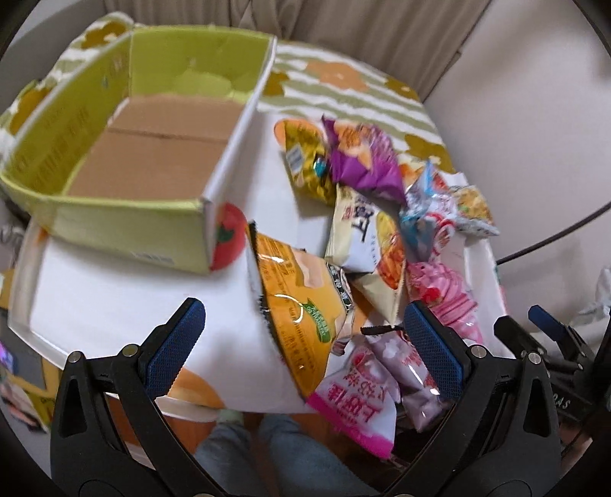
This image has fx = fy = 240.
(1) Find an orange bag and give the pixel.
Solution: (301, 298)
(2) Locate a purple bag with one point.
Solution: (362, 156)
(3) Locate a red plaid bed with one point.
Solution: I don't see a red plaid bed.
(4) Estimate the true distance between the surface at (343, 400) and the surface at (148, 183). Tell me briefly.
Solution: About 298 mm.
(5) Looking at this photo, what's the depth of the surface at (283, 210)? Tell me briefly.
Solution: It's roughly 270 mm from the lens.
